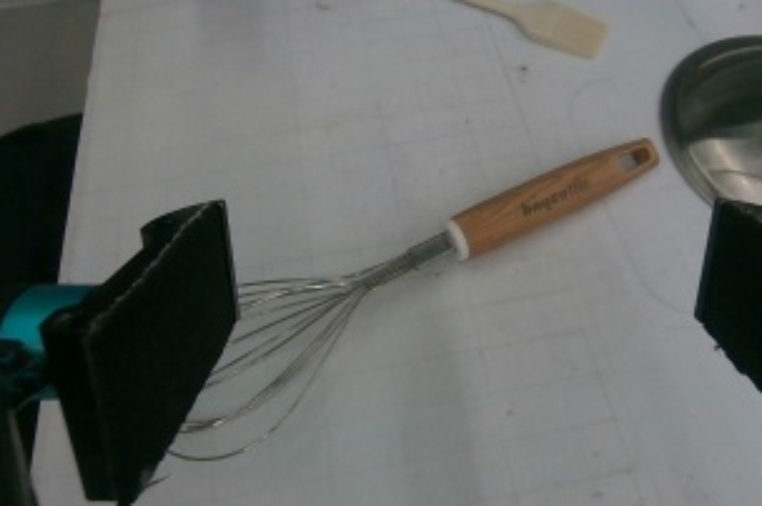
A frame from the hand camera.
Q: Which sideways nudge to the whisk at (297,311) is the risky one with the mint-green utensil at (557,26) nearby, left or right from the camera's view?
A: Right
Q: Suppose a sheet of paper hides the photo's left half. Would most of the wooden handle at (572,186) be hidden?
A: No
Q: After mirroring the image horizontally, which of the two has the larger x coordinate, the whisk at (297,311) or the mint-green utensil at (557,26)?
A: The whisk
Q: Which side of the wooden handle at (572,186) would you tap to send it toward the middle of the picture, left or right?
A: Right
